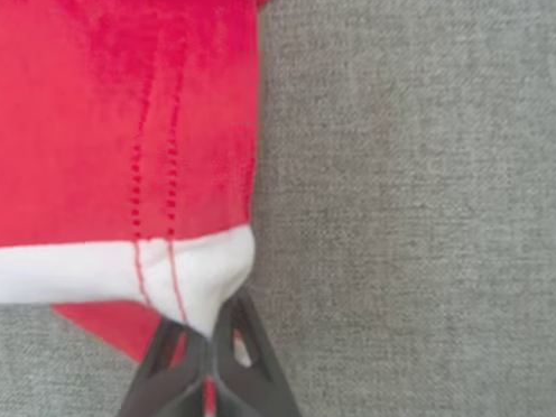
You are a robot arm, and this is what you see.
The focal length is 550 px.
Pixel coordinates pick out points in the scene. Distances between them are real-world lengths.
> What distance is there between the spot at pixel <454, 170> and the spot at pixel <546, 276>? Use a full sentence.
The actual distance between the spot at pixel <454, 170> and the spot at pixel <546, 276> is close to 2.6 cm.
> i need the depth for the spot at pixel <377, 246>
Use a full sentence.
From where the picture was taken, the spot at pixel <377, 246> is about 11.1 cm away.
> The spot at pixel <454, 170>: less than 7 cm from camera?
No
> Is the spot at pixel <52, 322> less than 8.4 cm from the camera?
No
